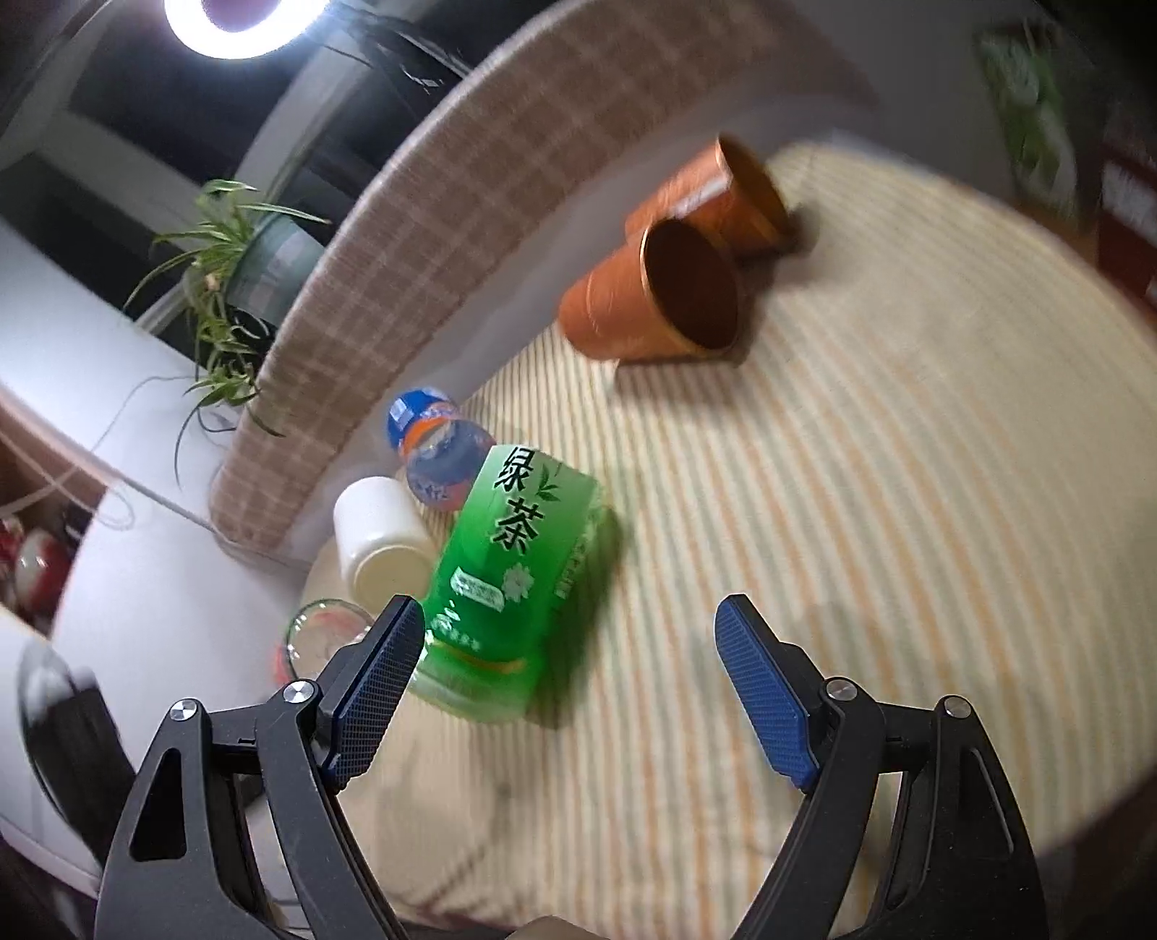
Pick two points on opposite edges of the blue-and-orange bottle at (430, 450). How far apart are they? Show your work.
Actual span ≈ 5.3 cm
Edge pixels: (406, 477), (461, 416)
Apparent span = √((461 − 406)² + (477 − 416)²) = 82 px
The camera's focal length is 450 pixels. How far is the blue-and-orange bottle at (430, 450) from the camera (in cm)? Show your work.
Depth = focal length × actual span / apparent span = 450 × 5.3 / 82 = 29.1 cm
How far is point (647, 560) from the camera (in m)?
0.184
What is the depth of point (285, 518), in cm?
54.8
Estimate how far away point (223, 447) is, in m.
0.622
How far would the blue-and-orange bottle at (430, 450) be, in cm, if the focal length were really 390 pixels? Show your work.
Depth = focal length × actual span / apparent span = 390 × 5.3 / 82 = 25.2 cm
